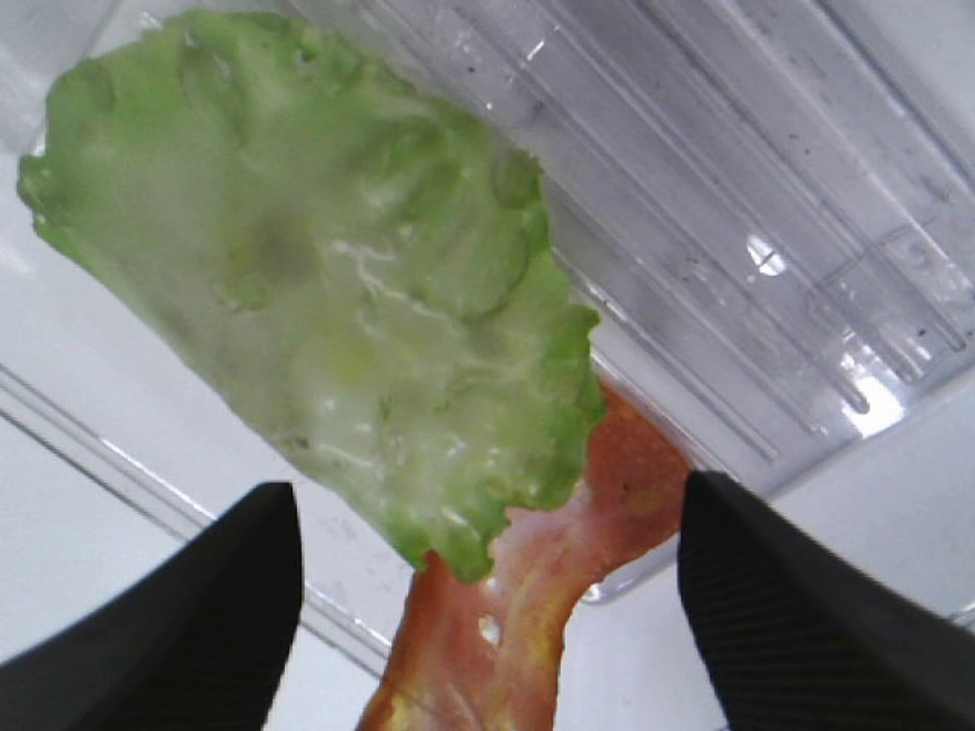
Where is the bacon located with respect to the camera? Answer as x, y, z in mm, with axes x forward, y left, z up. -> (177, -8, -65)
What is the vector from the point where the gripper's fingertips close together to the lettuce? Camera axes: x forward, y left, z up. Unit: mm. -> (6, 27, 39)
